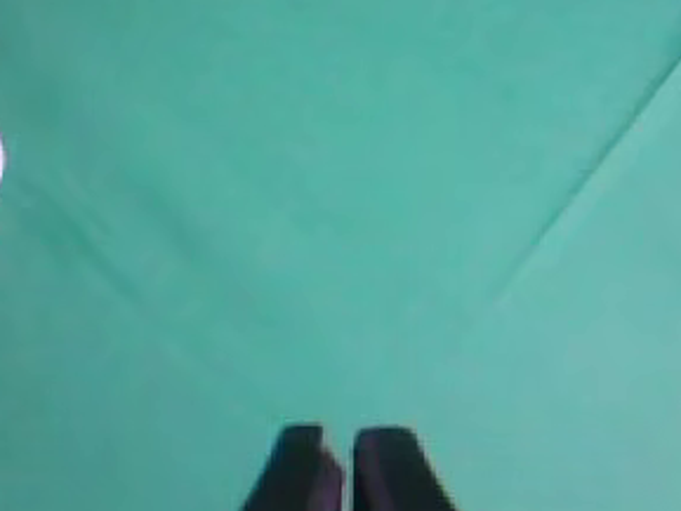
Less than 30 cm between the lens and the spot at pixel (331, 163)? Answer yes or no. No.
Compute the depth of the spot at pixel (175, 370) in camera coordinates. [cm] Measured from the camera, the spot at pixel (175, 370) is 50.2 cm away.
how far away is the spot at pixel (543, 52) from the camera in this shot
[cm] Along the camera's viewing axis, the spot at pixel (543, 52) is 53.6 cm out.
Looking at this photo, what's the depth of the spot at pixel (484, 392), in cm? The range from the camera to the spot at pixel (484, 392) is 48.5 cm.
